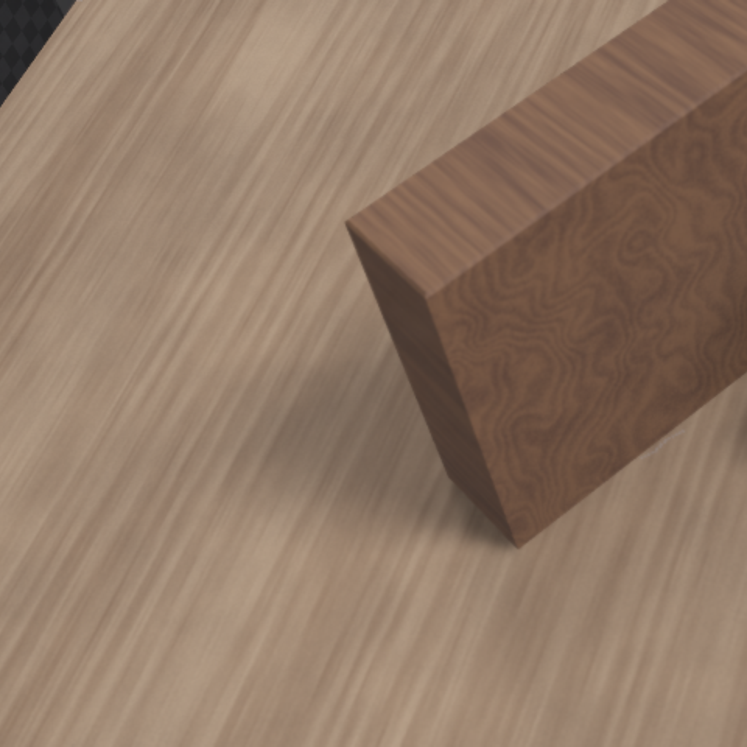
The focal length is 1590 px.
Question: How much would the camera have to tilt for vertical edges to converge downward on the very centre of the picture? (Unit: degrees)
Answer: 40 deg.

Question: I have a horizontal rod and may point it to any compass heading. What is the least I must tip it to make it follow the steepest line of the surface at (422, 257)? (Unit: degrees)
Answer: 0 deg.

